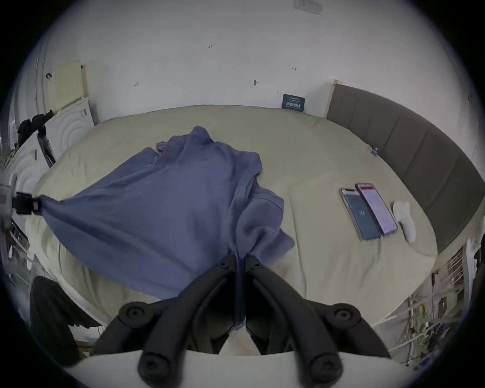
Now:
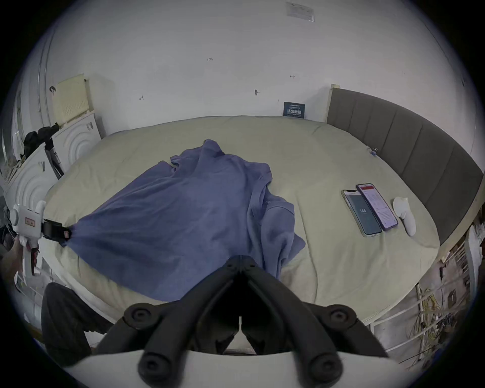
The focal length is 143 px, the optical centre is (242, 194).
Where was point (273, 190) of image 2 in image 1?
[263, 183]
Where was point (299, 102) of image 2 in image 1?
[299, 96]
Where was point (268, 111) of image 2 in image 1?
[266, 103]
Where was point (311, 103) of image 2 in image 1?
[312, 97]
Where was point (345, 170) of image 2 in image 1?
[344, 167]
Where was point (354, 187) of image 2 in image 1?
[353, 186]
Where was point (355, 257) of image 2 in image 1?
[350, 264]
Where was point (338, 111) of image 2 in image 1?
[338, 107]
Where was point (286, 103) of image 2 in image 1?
[285, 95]
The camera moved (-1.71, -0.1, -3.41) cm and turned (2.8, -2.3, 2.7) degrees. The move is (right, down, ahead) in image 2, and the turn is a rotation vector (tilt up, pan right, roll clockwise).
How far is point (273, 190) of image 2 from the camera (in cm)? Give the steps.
In image 1: (263, 183)
Lens distortion: small
With the camera's turn undone = (263, 183) rotated by (-2.8, 2.3, -2.7) degrees = (268, 189)
Shift in x = 268 - 273 = -5 px, too small to triangulate
Depth by eye ≈ 33.1 cm
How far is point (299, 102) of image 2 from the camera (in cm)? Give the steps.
In image 1: (299, 96)
Lens distortion: too large to triangulate
Depth by eye ≈ 93.7 cm
